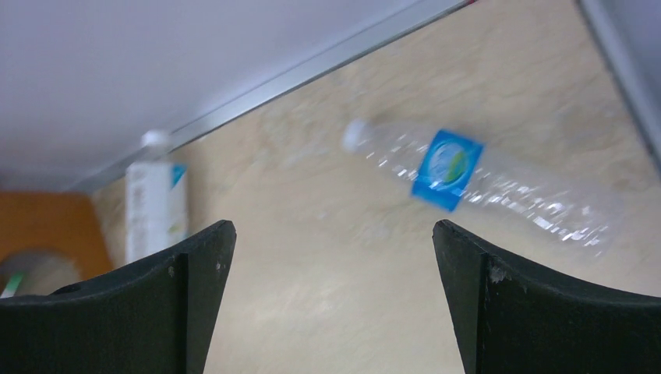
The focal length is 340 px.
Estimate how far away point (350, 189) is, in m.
0.349
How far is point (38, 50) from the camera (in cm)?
24.8
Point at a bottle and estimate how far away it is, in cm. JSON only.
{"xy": [460, 173], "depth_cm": 26.3}
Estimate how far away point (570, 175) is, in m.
0.285
